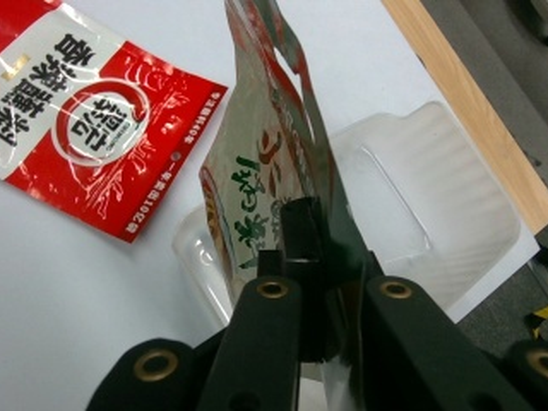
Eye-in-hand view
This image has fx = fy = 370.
How far does the spot at pixel (211, 127) lie from the point of view of this shot? Report lengths in centimeters. Roughly is fine. Number only.
33
Depth to the spot at pixel (202, 293), please. Report lengths in centimeters. Roughly is fine. Number only.
28
distance camera the spot at pixel (499, 31)
Report lengths in centimeters. Roughly is fine. Number only.
148
Say which is nearer to the lens: the spot at pixel (105, 312) or the spot at pixel (464, 41).
spot at pixel (105, 312)
Is the spot at pixel (535, 189) more in the foreground than the spot at pixel (225, 89)?
nope
Could you work out the distance between the spot at pixel (464, 41) and the spot at pixel (499, 31)? Report lengths in centimeters. Roughly is fine. Number only.
21
